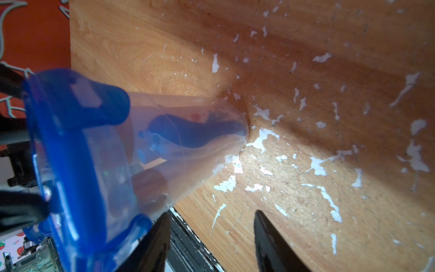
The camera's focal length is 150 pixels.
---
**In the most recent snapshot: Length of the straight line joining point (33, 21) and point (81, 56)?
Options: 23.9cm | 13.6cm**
13.6cm

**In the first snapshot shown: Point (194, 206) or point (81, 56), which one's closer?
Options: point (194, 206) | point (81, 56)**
point (194, 206)

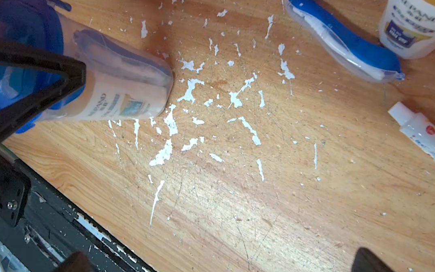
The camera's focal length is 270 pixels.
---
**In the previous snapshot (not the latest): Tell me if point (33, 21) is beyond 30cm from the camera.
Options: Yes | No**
Yes

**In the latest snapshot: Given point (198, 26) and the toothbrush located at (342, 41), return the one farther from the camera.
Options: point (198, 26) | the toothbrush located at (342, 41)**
point (198, 26)

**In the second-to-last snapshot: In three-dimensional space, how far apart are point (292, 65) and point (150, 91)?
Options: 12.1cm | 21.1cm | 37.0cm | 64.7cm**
21.1cm

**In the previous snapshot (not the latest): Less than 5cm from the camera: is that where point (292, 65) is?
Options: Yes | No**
No

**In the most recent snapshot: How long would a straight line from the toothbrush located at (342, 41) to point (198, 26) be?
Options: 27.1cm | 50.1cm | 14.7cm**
14.7cm

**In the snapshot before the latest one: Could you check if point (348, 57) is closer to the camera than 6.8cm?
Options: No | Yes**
No

